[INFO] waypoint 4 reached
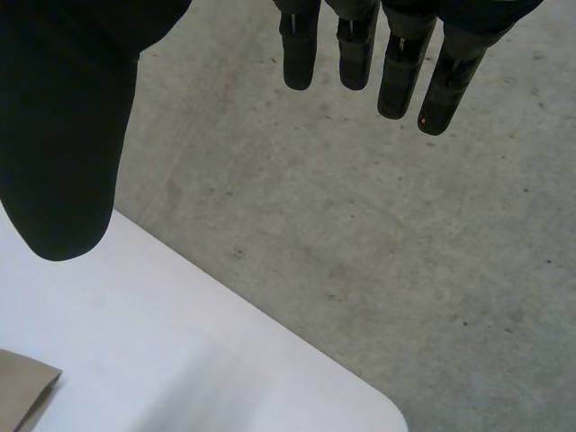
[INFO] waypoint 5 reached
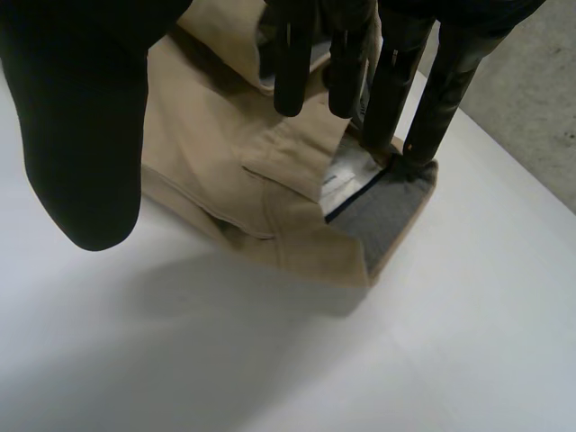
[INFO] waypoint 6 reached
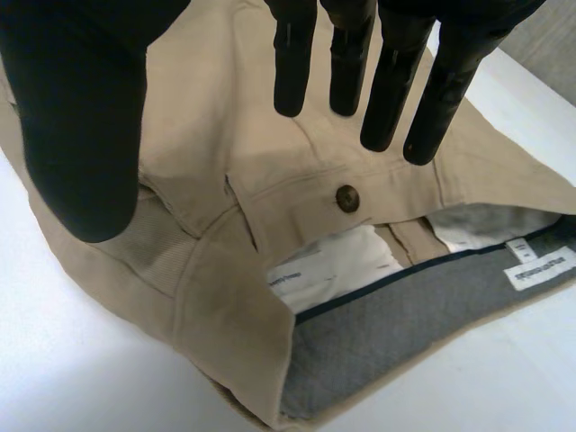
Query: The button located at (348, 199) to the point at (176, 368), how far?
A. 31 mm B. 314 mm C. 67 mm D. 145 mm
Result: D
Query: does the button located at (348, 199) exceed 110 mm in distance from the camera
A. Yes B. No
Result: A
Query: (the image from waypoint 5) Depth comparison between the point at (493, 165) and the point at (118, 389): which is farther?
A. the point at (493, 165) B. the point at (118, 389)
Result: A
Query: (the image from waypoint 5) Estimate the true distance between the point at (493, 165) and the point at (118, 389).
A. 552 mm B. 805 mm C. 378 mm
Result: A
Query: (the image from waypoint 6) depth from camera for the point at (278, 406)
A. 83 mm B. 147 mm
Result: B
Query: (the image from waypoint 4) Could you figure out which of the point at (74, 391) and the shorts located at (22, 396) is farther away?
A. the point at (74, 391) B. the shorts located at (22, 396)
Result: A
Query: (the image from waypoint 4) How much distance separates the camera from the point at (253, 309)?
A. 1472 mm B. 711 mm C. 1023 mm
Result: B
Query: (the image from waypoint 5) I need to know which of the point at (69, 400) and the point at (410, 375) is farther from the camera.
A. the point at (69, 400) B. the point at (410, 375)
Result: B
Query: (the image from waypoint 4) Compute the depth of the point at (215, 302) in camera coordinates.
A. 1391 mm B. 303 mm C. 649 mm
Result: C
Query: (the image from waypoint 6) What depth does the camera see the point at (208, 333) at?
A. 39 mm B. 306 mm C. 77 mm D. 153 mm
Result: D
